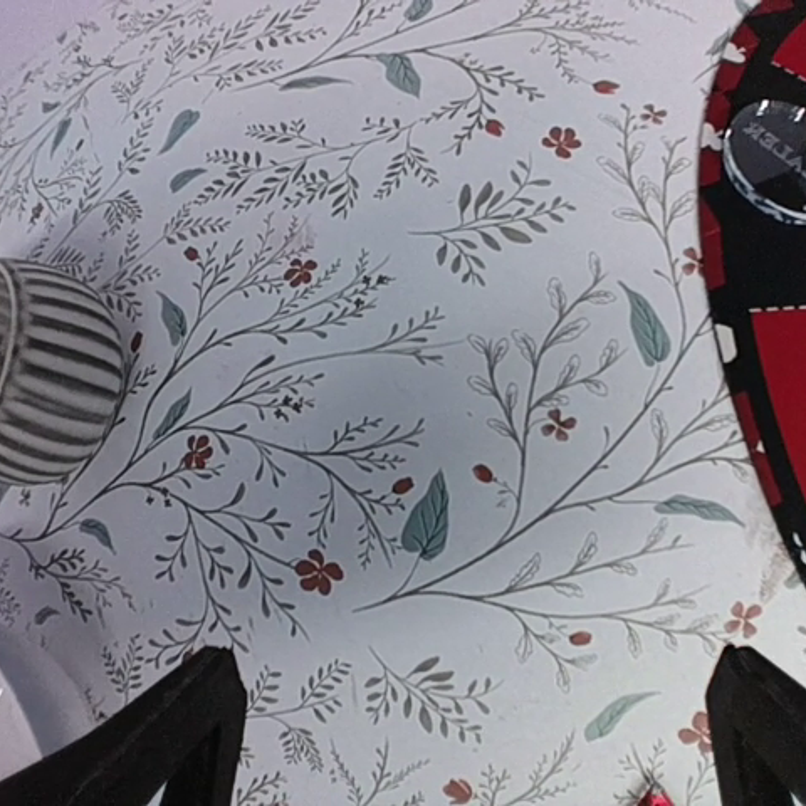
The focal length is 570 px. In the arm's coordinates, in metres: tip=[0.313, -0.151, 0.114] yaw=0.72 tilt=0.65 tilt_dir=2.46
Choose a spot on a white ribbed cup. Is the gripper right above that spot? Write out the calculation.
White ribbed cup: at (32, 360)
Where the gripper would land: (514, 596)
Offset right in the picture ≈ -0.175 m
Offset up in the picture ≈ 0.080 m
Picture right, in the arm's axes = (cos(yaw), sin(yaw)) = (cos(0.72), sin(0.72)) = (0.752, 0.659)
Picture up, in the arm's axes = (-sin(yaw), cos(yaw)) = (-0.659, 0.752)
Move = offset right × picture right + offset up × picture up = -0.175 × (0.752, 0.659) + 0.080 × (-0.659, 0.752) = (-0.184, -0.055) m
Goal = tip + move = (0.313, -0.151) + (-0.184, -0.055) = (0.129, -0.206) m
Distance to move = √((-0.184)² + (-0.055)²) = 0.192 m
Lined up (within 0.02 m)? 0.192 ≥ 0.02, so no
